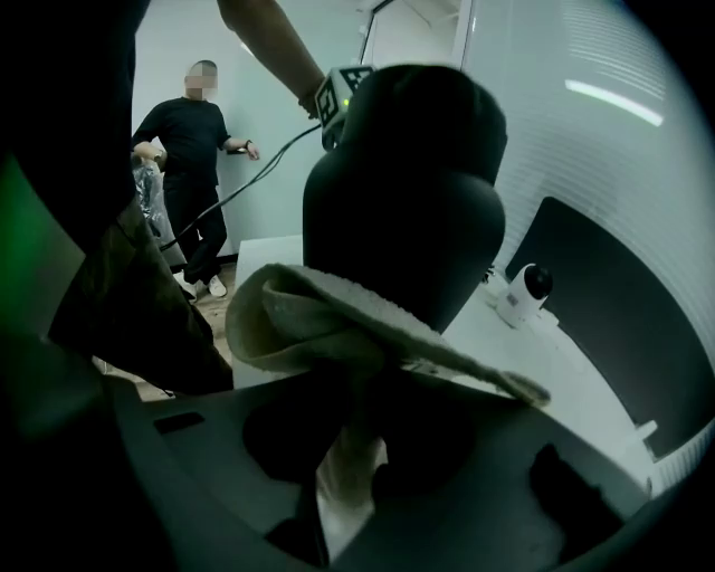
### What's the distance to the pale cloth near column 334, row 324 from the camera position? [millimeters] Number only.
96

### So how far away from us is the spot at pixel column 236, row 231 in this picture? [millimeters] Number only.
1475

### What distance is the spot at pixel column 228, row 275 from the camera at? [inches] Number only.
59

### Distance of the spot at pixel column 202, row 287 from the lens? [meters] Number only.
1.29

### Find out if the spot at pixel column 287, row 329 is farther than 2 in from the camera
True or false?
True.

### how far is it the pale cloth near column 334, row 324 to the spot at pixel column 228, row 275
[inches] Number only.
76

